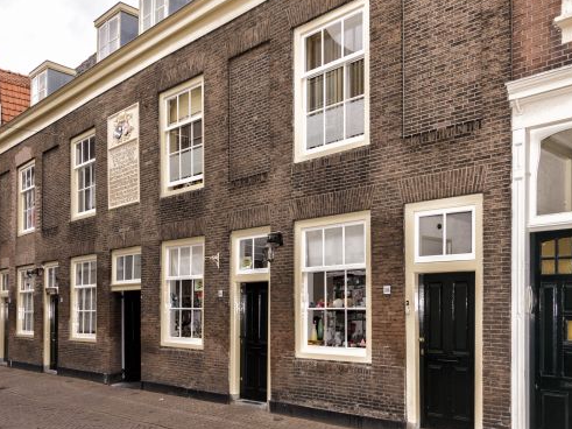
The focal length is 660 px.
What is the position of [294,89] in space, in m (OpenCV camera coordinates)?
(0.14, -2.12, 11.24)

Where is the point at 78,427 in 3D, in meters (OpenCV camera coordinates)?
(-3.37, 3.46, 10.84)

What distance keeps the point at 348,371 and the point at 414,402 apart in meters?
1.25

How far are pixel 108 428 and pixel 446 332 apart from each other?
5.65 m

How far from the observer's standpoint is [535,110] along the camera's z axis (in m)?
7.85

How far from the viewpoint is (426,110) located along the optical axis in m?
9.12

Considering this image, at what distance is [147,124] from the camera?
49.6 feet

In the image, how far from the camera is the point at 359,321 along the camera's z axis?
10.1 m

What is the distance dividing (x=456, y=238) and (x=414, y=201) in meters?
0.81

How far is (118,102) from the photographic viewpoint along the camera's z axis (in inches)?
647

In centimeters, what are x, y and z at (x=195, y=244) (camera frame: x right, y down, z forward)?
(-187, 61, 1370)

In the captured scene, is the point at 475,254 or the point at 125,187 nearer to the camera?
the point at 475,254

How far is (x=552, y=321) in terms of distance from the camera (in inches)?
300

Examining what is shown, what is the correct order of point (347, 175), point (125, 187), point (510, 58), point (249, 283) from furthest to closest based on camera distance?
point (125, 187)
point (249, 283)
point (347, 175)
point (510, 58)

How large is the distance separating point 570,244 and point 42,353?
16.4 m

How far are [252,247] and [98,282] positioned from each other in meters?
6.18

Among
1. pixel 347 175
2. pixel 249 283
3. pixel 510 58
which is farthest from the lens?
pixel 249 283

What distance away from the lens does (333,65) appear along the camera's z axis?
10684mm

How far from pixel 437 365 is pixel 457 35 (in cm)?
444

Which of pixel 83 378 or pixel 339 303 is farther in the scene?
pixel 83 378

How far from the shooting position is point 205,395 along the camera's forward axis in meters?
13.0

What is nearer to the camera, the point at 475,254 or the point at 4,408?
the point at 475,254

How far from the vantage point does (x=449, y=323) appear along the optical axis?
880 centimetres
